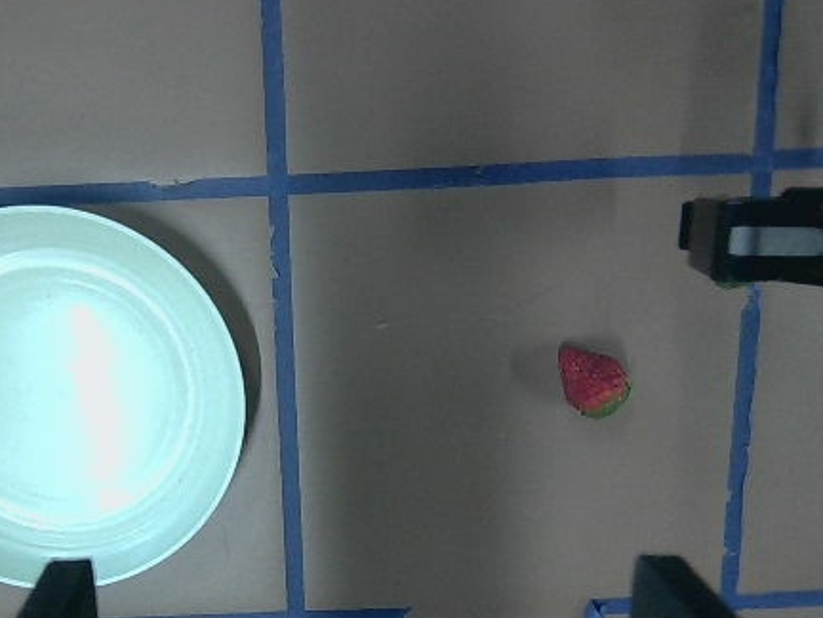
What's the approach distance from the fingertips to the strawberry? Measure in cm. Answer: 28.1cm
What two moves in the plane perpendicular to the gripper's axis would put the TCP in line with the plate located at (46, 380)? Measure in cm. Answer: left 14.7cm; down 3.0cm
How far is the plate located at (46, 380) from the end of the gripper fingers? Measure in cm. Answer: 33.2cm
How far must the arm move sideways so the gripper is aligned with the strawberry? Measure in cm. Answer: right 12.7cm
